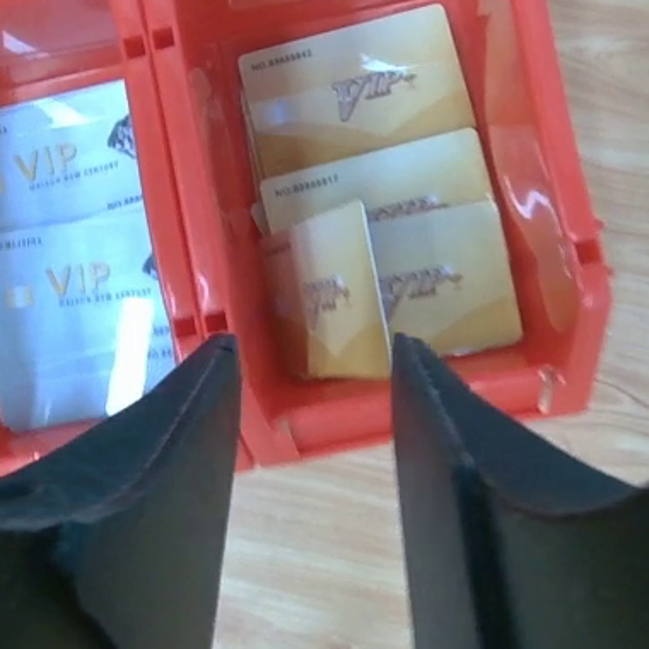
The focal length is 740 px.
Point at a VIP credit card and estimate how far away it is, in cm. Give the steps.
Position in the image: (46, 151)
Edges: (35, 101), (64, 221)
Apparent size = sqrt((64 - 35)^2 + (221 - 101)^2) = 123 px
True size: about 5.1 cm
Distance = focal length * true size / apparent size = 740 * 5.1 / 123 = 30.7 cm
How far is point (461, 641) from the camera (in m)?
0.07
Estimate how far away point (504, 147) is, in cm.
26.2
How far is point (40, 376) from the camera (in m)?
0.30
